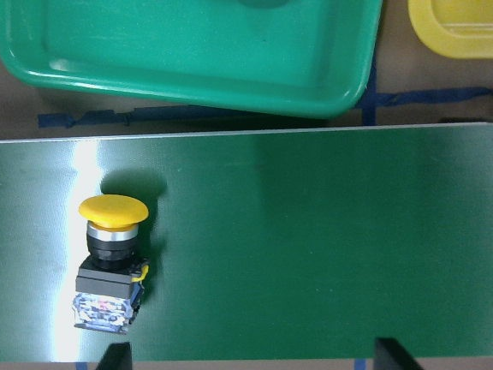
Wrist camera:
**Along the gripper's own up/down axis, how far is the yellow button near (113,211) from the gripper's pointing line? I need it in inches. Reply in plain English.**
Relative to where the jaws point in the wrist view, the yellow button near (113,211) is 1.8 inches up.

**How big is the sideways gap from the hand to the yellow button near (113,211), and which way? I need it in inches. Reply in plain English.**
The side-to-side move that centers the gripper on the yellow button near (113,211) is 2.9 inches to the left.

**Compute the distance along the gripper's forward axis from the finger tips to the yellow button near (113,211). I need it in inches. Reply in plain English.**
Along the tool axis, the yellow button near (113,211) sits beyond the tool tip by 2.8 inches.

